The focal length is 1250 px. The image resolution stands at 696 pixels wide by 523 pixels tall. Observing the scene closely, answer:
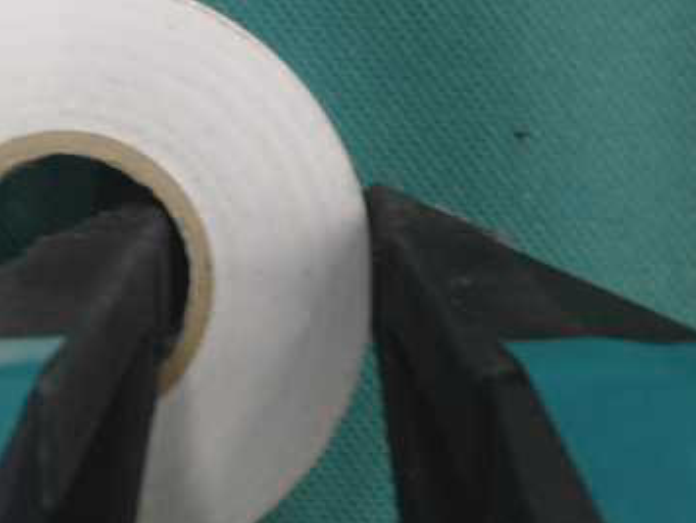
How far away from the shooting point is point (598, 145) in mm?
177

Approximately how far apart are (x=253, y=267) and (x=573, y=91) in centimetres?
5.5

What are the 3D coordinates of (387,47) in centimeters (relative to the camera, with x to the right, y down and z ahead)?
(0.5, -2.9, 17.1)

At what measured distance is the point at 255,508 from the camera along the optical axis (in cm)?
15.3

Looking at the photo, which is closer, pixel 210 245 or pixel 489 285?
pixel 489 285

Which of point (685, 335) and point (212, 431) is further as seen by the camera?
point (212, 431)

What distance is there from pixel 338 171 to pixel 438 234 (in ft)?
0.051

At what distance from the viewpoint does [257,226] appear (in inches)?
5.90

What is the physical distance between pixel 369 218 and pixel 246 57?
0.026 metres

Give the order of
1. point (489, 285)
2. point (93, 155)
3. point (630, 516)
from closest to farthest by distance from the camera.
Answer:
point (630, 516), point (489, 285), point (93, 155)

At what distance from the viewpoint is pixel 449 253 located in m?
0.136

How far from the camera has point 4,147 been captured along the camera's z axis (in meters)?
0.143

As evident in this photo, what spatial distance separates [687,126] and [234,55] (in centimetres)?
6.9

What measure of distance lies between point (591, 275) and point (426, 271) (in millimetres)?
53

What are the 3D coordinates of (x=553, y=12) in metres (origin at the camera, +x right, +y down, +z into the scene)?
(0.028, -0.034, 0.174)

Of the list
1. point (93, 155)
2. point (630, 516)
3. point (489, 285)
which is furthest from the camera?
point (93, 155)

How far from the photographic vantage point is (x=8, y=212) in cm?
16.5

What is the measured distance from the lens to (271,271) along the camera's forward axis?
151mm

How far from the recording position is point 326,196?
151mm

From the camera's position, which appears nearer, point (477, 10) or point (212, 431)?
point (212, 431)

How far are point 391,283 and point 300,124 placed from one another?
2.2cm

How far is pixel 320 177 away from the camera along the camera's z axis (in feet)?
0.493

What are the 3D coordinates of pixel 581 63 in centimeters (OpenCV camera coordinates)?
(3.2, -2.7, 17.5)
